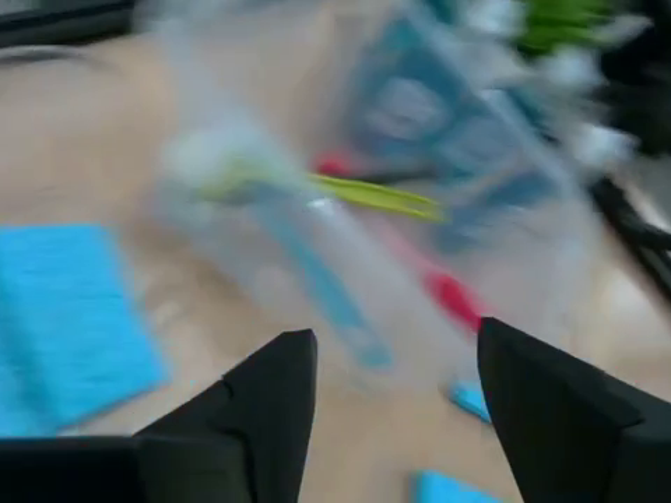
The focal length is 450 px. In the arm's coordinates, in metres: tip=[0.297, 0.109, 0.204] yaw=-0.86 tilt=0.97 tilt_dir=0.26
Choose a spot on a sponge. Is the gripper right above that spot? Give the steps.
Sponge: pixel (46, 266)
Going straight down, the gripper lands at: (178, 429)
Gap right in the image ≈ -0.087 m
Gap up in the image ≈ 0.070 m
Image right, in the arm's axes = (cos(yaw), sin(yaw)) = (cos(-0.86), sin(-0.86)) = (0.652, -0.758)
Image up, in the arm's axes = (-sin(yaw), cos(yaw)) = (0.758, 0.652)
Move = gap right × image right + gap up × image up = -0.087 × (0.652, -0.758) + 0.070 × (0.758, 0.652) = (-0.004, 0.112) m
New position = tip + move = (0.297, 0.109) + (-0.004, 0.112) = (0.293, 0.221) m
Distance to move = √((-0.004)² + 0.112²) = 0.112 m
Lined up (within 0.02 m)? 0.112 ≥ 0.02, so no
